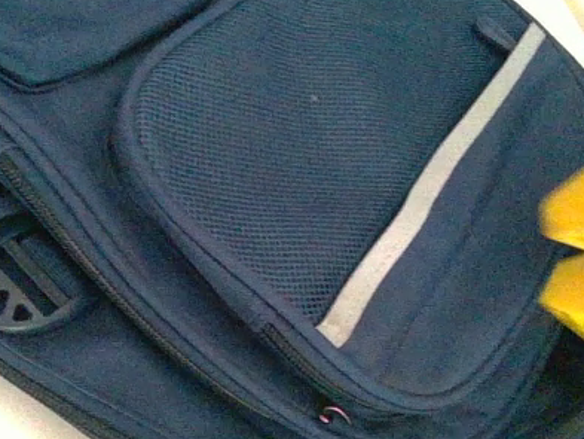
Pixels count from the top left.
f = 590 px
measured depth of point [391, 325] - 18.6 centimeters
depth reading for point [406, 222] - 20.9 centimeters
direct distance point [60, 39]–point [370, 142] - 11.2 centimeters
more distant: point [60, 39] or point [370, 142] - point [370, 142]
